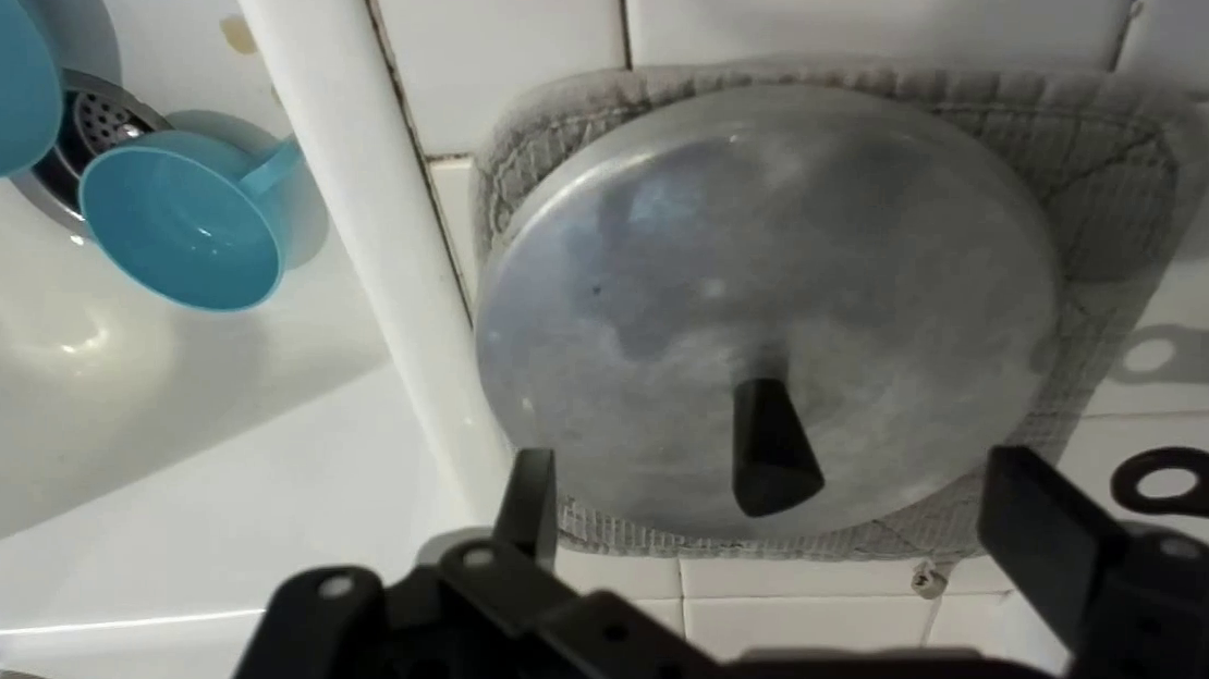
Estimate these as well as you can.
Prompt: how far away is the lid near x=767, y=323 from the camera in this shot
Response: Approximately 195 millimeters.

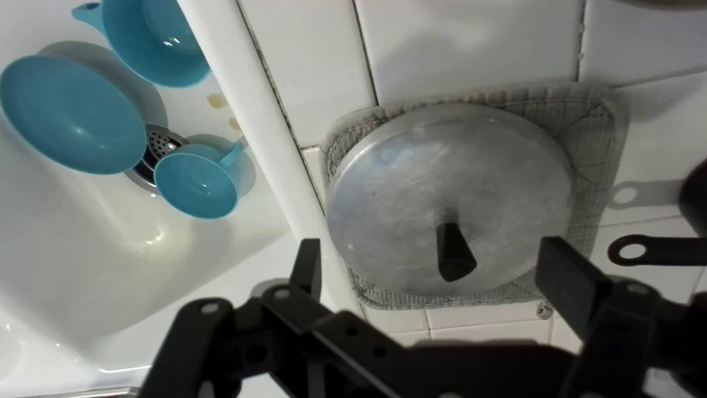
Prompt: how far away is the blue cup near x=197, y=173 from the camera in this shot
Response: Approximately 491 millimeters.

